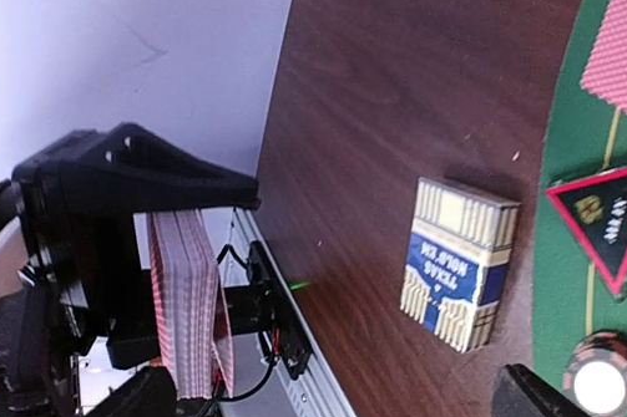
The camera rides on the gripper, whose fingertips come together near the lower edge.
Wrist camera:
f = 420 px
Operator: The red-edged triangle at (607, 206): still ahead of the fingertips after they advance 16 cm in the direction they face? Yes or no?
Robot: no
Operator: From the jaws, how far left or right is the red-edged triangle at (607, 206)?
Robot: 11.9 cm to the right
